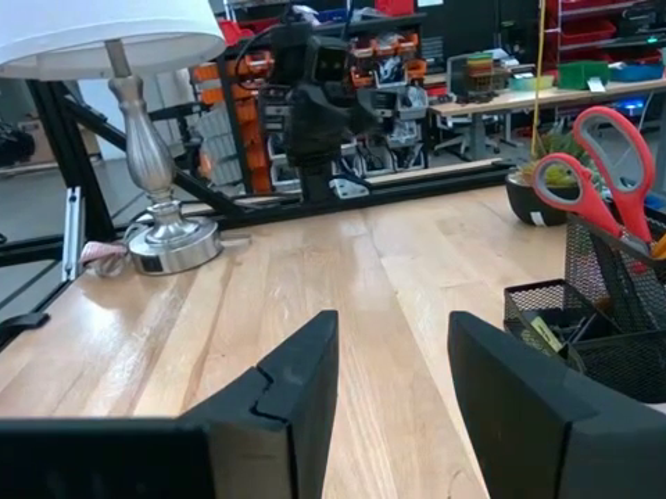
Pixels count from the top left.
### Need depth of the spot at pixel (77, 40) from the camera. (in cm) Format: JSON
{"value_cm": 47.4}

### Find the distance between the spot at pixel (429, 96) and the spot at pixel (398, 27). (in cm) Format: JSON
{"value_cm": 60.3}

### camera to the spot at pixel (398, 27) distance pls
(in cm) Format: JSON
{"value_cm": 211.4}

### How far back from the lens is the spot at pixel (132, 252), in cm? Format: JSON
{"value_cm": 64.3}

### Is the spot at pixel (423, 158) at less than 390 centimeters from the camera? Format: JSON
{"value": true}

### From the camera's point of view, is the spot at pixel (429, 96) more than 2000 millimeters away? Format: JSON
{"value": true}

